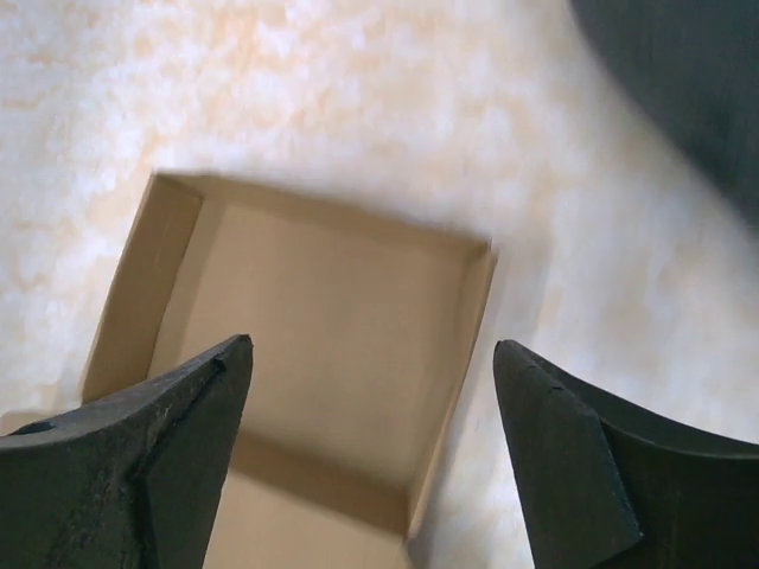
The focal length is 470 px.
Do we move right or left to line up with the box located at (359, 305)? Answer: Left
In the direction the gripper is pointing, how far off is the box located at (359, 305)? Use mm. No need to be exact. Answer: 144 mm
